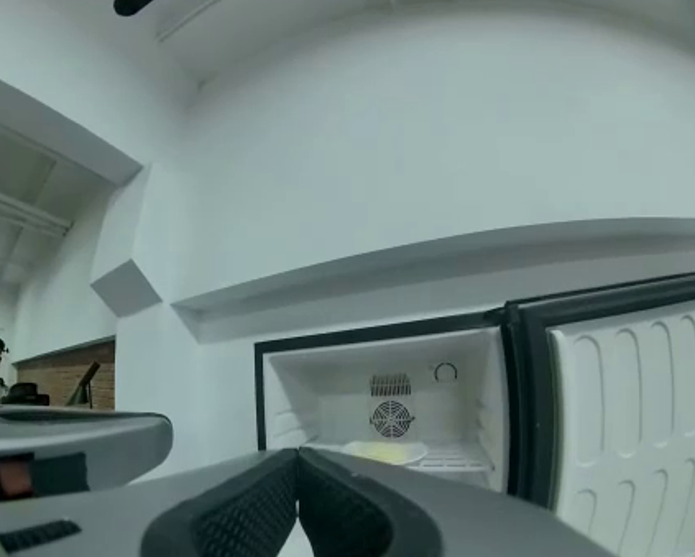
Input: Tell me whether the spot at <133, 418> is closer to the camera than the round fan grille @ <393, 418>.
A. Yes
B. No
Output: A
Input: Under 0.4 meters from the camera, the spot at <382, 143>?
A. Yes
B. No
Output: B
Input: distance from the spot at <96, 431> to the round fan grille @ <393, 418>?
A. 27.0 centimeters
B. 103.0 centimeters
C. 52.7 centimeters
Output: C
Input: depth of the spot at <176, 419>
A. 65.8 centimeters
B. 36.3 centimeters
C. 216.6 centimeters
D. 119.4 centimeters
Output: A
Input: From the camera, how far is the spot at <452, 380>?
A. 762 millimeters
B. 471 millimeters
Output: B
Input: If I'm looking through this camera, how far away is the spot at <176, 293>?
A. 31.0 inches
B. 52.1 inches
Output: A
